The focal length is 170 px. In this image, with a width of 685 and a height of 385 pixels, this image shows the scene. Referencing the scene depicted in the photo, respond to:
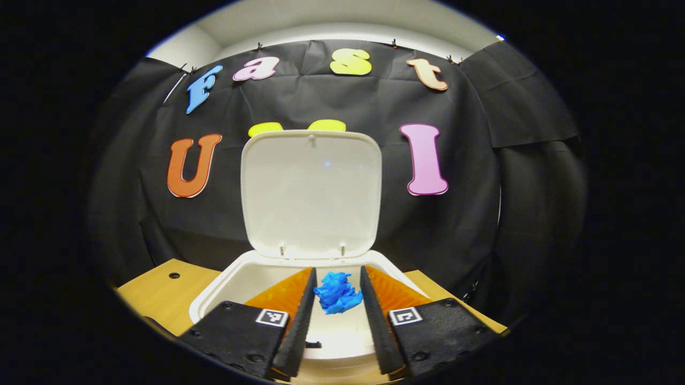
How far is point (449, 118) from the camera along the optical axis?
0.550 metres

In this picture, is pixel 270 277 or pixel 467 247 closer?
pixel 270 277

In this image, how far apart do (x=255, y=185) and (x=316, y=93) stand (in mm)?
534

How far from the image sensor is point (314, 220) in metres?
0.233

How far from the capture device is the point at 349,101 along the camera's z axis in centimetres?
54.6

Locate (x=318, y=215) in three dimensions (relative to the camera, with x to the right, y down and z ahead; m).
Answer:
(-0.030, 0.029, 0.233)

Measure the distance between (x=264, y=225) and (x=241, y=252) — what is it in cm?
39.7

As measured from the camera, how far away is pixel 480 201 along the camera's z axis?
1.793 ft

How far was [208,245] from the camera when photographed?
470 mm

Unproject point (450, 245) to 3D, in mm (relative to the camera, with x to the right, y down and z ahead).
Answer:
(452, 226, 570)

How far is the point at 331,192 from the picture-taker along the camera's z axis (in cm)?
23.1

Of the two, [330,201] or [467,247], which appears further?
[467,247]

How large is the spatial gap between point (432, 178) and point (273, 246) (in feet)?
1.833

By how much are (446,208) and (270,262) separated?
0.640 m

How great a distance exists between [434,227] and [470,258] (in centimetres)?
25.1

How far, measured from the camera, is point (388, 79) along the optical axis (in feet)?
1.813

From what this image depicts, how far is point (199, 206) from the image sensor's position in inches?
18.54

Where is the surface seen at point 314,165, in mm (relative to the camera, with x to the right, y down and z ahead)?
(-33, -47, 220)

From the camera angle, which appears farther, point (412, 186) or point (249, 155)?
point (412, 186)

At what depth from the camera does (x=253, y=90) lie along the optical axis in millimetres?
503

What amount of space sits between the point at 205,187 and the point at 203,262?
0.338 meters
